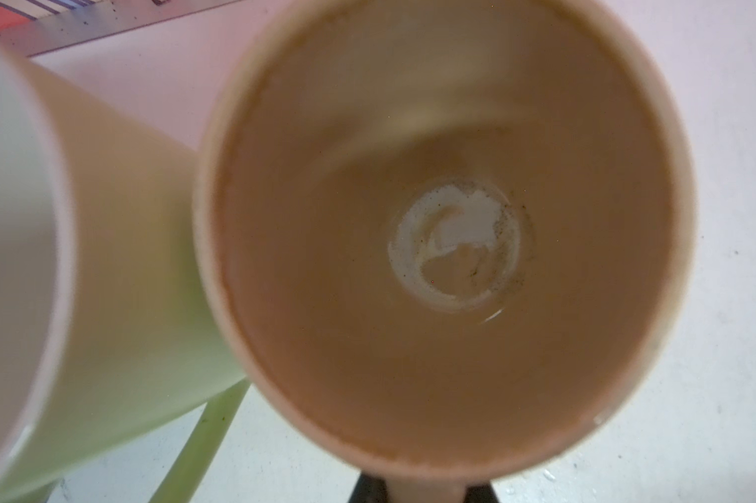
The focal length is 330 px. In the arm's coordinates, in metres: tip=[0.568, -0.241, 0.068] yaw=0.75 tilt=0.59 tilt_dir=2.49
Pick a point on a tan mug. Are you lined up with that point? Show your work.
Tan mug: at (84, 349)
Where the gripper would land: (417, 460)
Error right in the image ≈ -0.046 m
Error up in the image ≈ 0.034 m
Image right, in the arm's axes = (cos(yaw), sin(yaw)) = (cos(0.75), sin(0.75)) = (0.732, 0.682)
Image up, in the arm's axes = (-sin(yaw), cos(yaw)) = (-0.682, 0.732)
Move = error right * image right + error up * image up = -0.046 * (0.732, 0.682) + 0.034 * (-0.682, 0.732) = (-0.057, -0.006) m
New position = tip + move = (0.568, -0.241) + (-0.057, -0.006) = (0.511, -0.247) m
Distance to move = sqrt((-0.057)^2 + (-0.006)^2) = 0.057 m
Lined up (within 0.02 m)? 0.057 >= 0.02, so no
